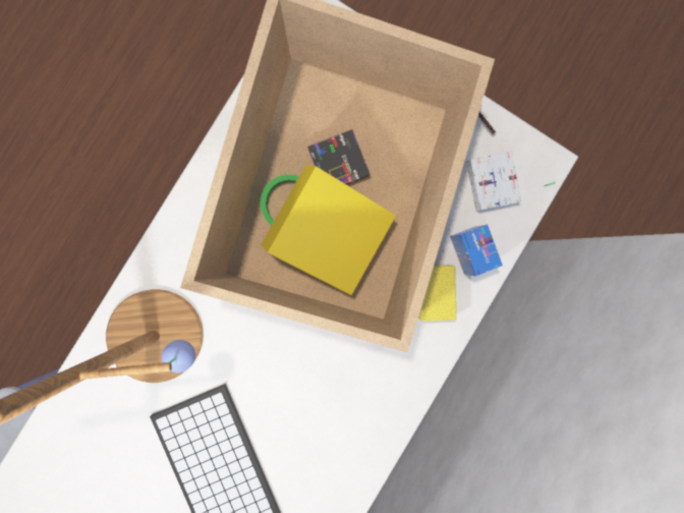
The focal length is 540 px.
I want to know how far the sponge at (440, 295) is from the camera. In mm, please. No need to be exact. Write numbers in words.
Eight hundred seventy-eight millimetres.
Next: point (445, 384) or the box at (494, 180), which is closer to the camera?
The box at (494, 180).
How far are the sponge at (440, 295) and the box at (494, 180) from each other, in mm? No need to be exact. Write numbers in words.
Two hundred thirteen millimetres.
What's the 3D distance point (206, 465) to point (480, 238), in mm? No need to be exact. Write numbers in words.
Five hundred seventy-seven millimetres.
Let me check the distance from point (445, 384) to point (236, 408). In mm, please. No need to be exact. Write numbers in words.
One thousand fourteen millimetres.
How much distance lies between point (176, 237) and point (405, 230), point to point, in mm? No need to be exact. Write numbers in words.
Three hundred eighty millimetres.
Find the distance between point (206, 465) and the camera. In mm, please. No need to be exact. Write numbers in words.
Eight hundred ninety-one millimetres.
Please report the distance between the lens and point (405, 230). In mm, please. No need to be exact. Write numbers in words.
Nine hundred ten millimetres.
